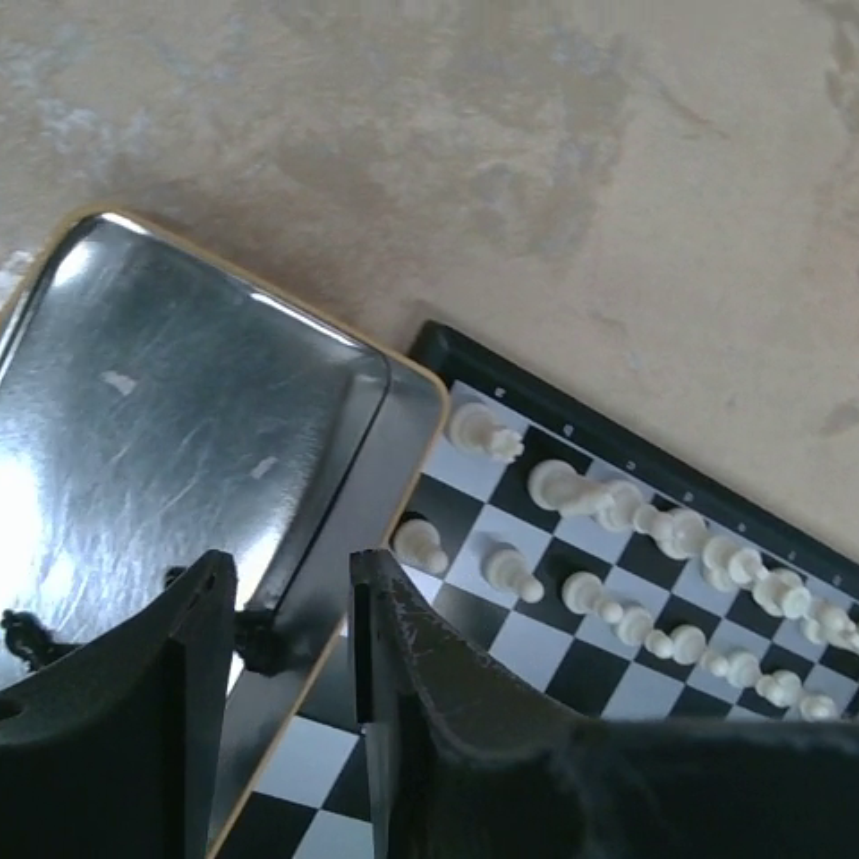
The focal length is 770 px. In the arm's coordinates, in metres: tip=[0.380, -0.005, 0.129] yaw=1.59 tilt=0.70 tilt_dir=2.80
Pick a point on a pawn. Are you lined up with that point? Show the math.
Pawn: at (480, 437)
Where the gripper would land if lowered vertically: (222, 452)
Gap right in the image ≈ 0.081 m
Gap up in the image ≈ 0.005 m
Image right, in the arm's axes = (cos(yaw), sin(yaw)) = (cos(1.59), sin(1.59)) = (-0.019, 1.000)
Image up, in the arm's axes = (-sin(yaw), cos(yaw)) = (-1.000, -0.019)
Move = gap right × image right + gap up × image up = 0.081 × (-0.019, 1.000) + 0.005 × (-1.000, -0.019) = (-0.007, 0.081) m
Goal = tip + move = (0.380, -0.005) + (-0.007, 0.081) = (0.373, 0.076) m
Length of the move = √((-0.007)² + 0.081²) = 0.081 m
Lined up (within 0.02 m)? 0.081 ≥ 0.02, so no
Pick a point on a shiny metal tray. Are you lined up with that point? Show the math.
Shiny metal tray: at (190, 421)
Where the gripper would land if lowered vertically: (222, 452)
Gap right in the image ≈ -0.010 m
Gap up in the image ≈ 0.011 m
Image right, in the arm's axes = (cos(yaw), sin(yaw)) = (cos(1.59), sin(1.59)) = (-0.019, 1.000)
Image up, in the arm's axes = (-sin(yaw), cos(yaw)) = (-1.000, -0.019)
Move = gap right × image right + gap up × image up = -0.010 × (-0.019, 1.000) + 0.011 × (-1.000, -0.019) = (-0.011, -0.010) m
Goal = tip + move = (0.380, -0.005) + (-0.011, -0.010) = (0.369, -0.015) m
Length of the move = √((-0.011)² + (-0.010)²) = 0.015 m
Lined up (within 0.02 m)? 0.015 < 0.02, so yes
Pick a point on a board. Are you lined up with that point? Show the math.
Board: at (561, 648)
Where the gripper would land if lowered vertically: (222, 452)
Gap right in the image ≈ 0.125 m
Gap up in the image ≈ -0.081 m
Image right, in the arm's axes = (cos(yaw), sin(yaw)) = (cos(1.59), sin(1.59)) = (-0.019, 1.000)
Image up, in the arm's axes = (-sin(yaw), cos(yaw)) = (-1.000, -0.019)
Move = gap right × image right + gap up × image up = 0.125 × (-0.019, 1.000) + (-0.081) × (-1.000, -0.019) = (0.079, 0.127) m
Goal = tip + move = (0.380, -0.005) + (0.079, 0.127) = (0.459, 0.122) m
Length of the move = √(0.079² + 0.127²) = 0.150 m
Lined up (within 0.02 m)? 0.150 ≥ 0.02, so no
